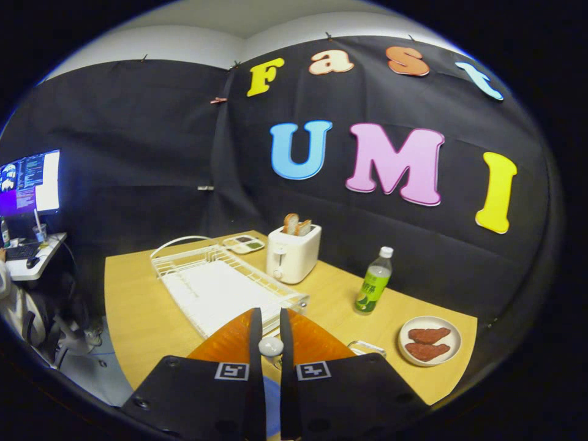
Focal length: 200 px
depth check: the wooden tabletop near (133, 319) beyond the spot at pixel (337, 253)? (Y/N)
N

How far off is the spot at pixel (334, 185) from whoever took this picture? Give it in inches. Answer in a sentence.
In camera coordinates, the spot at pixel (334, 185) has a depth of 29.8 inches.

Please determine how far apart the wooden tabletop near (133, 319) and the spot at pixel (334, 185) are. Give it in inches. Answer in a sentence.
As the crow flies, the wooden tabletop near (133, 319) to the spot at pixel (334, 185) is 31.9 inches.

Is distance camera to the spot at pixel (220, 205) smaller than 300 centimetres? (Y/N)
Y

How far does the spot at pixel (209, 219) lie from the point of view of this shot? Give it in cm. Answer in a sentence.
The distance between the lens and the spot at pixel (209, 219) is 119.4 centimetres.

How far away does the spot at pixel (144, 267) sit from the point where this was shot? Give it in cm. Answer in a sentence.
The distance between the lens and the spot at pixel (144, 267) is 53.3 centimetres.

